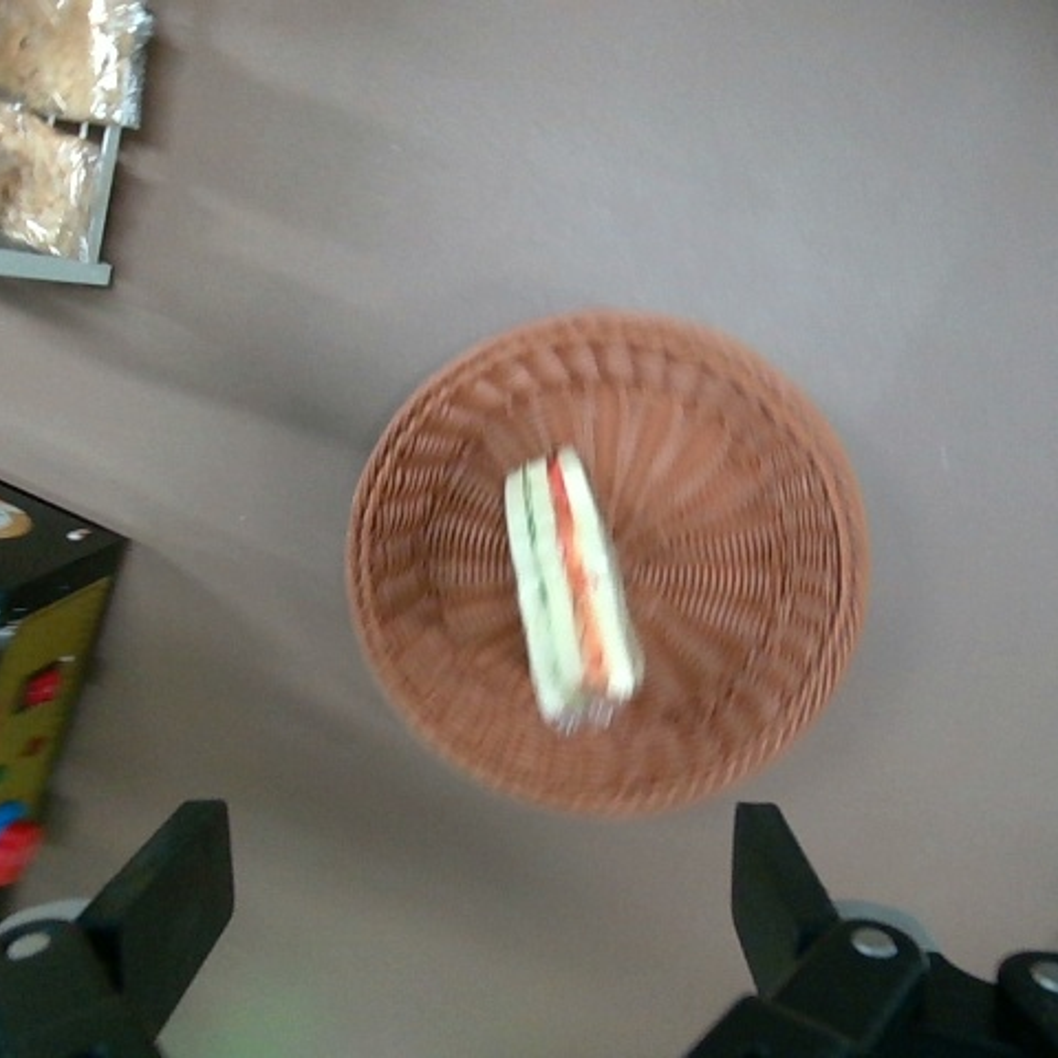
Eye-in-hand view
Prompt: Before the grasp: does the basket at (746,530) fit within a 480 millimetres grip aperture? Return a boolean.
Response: True

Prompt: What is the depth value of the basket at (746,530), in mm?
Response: ~510 millimetres

